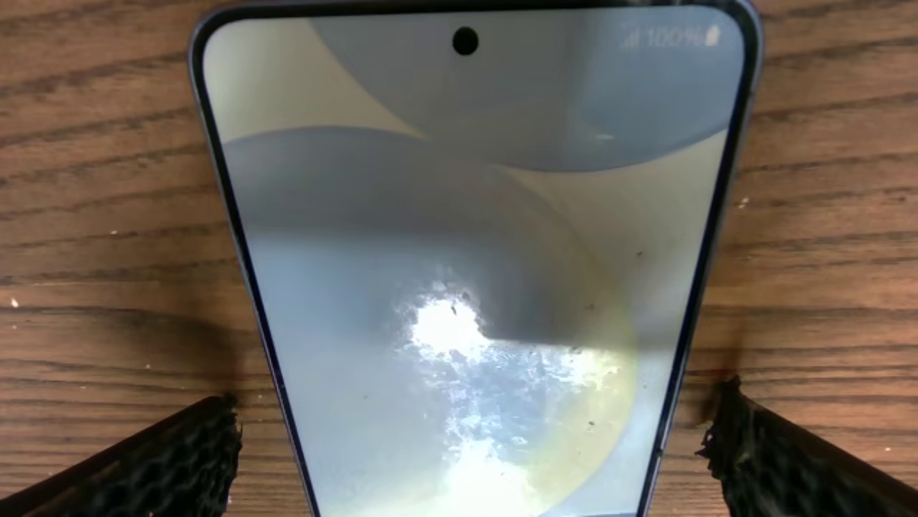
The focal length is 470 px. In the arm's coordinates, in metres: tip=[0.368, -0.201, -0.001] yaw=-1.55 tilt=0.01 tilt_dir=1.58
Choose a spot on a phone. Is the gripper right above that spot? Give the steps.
Phone: pixel (474, 259)
Where the gripper would land: (455, 424)
Gap right in the image: about 0.003 m
Gap up in the image: about 0.038 m
Image right, in the arm's axes = (cos(yaw), sin(yaw)) = (cos(-1.55), sin(-1.55)) = (0.021, -1.000)
Image up, in the arm's axes = (-sin(yaw), cos(yaw)) = (1.000, 0.021)
Move = gap right * image right + gap up * image up = 0.003 * (0.021, -1.000) + 0.038 * (1.000, 0.021) = (0.038, -0.002) m
Target = tip + move = (0.368, -0.201) + (0.038, -0.002) = (0.406, -0.203) m
Length of the move = sqrt(0.038^2 + (-0.002)^2) = 0.038 m
Lined up (within 0.02 m)? 0.038 >= 0.02, so no
